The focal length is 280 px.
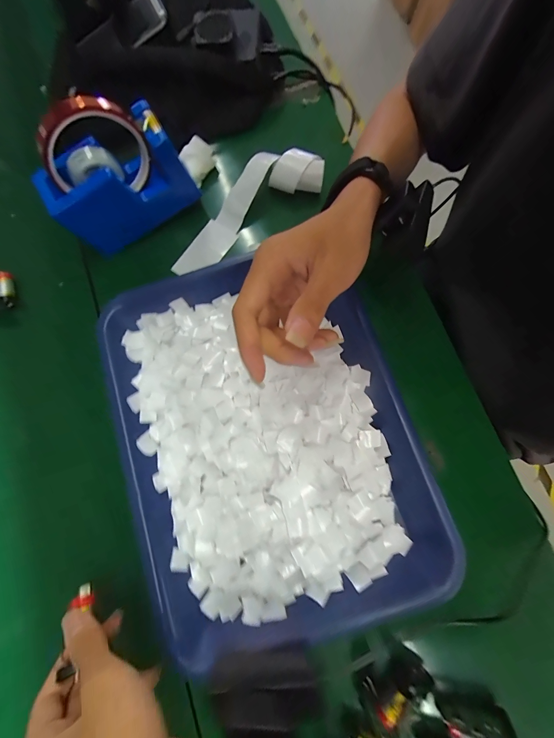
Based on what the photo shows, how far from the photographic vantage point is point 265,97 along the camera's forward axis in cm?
35.6

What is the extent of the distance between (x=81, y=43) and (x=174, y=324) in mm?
353

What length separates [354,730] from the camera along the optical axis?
0.226 metres

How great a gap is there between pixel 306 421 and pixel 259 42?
443 mm

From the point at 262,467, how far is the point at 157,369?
0.140m

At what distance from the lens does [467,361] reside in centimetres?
28.9

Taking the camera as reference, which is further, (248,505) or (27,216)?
(27,216)

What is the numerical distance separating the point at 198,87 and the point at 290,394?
352 millimetres

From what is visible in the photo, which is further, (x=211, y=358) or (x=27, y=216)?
(x=27, y=216)

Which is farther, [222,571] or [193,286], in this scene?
[193,286]

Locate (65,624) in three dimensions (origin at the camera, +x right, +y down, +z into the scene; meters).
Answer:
(-0.152, 0.183, 0.204)

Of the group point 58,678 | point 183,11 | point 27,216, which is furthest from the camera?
point 27,216

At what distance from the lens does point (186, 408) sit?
27.2 centimetres

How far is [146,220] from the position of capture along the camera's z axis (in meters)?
0.304

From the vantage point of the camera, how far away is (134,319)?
0.295 meters

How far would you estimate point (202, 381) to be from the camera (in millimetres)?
278

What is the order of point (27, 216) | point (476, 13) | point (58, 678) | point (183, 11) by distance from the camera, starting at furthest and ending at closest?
point (27, 216) > point (183, 11) > point (476, 13) > point (58, 678)

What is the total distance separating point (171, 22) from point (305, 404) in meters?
0.436

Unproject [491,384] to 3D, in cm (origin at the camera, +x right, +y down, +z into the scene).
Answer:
(20.7, 1.5, 27.5)

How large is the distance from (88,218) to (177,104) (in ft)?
0.601

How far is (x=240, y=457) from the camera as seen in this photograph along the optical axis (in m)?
0.256

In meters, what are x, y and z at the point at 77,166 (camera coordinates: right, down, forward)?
(-0.177, -0.180, 0.253)

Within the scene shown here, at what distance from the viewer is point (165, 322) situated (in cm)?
29.6
